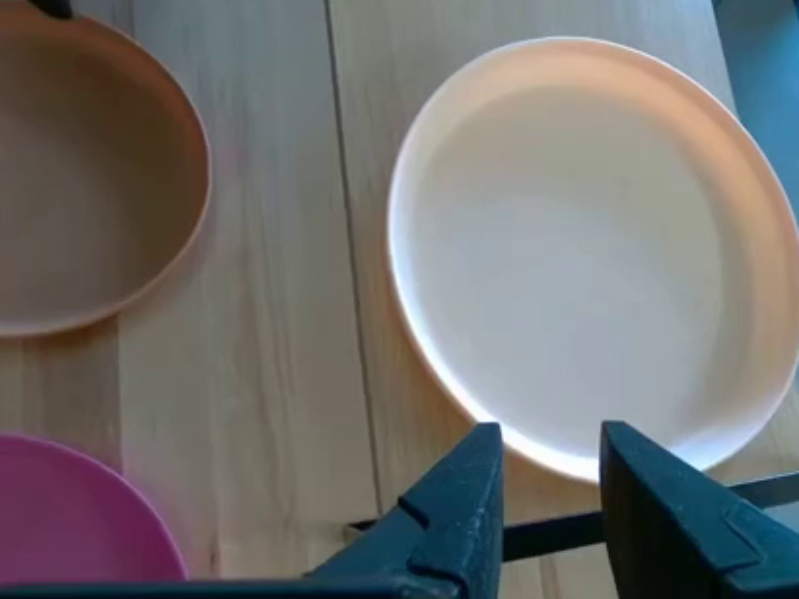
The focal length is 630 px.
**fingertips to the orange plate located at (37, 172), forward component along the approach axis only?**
The orange plate: 25.5 cm.

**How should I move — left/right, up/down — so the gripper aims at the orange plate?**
It needs 26.2 cm to the left and 2.3 cm up.

